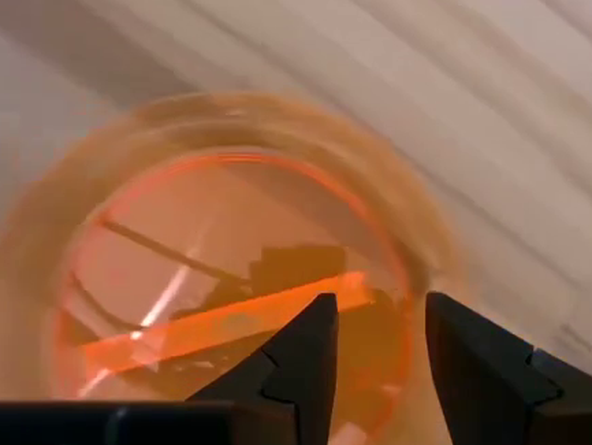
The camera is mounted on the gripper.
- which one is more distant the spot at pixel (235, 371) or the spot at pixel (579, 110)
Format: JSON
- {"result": "spot at pixel (579, 110)"}
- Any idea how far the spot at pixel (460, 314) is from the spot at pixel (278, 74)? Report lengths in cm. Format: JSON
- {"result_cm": 11.5}
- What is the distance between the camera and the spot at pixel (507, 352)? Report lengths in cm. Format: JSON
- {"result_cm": 7.0}
